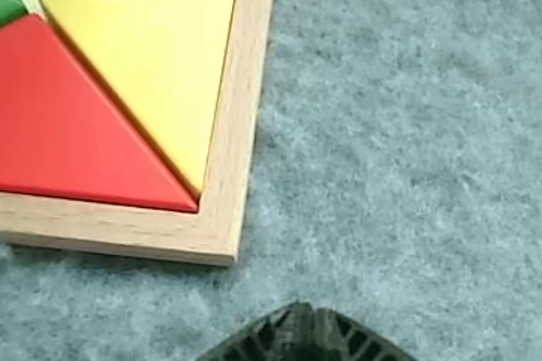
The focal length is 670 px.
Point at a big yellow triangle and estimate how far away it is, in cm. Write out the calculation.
Location: (145, 15)
Endpoints: (48, 16), (227, 46)
Apparent size = sqrt((227 - 48)^2 + (46 - 16)^2) = 181 px
Real size: about 4.5 cm
Distance = focal length * real size / apparent size = 670 * 4.5 / 181 = 16.7 cm
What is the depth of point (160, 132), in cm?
16.6
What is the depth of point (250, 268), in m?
0.165
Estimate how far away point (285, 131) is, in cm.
18.2
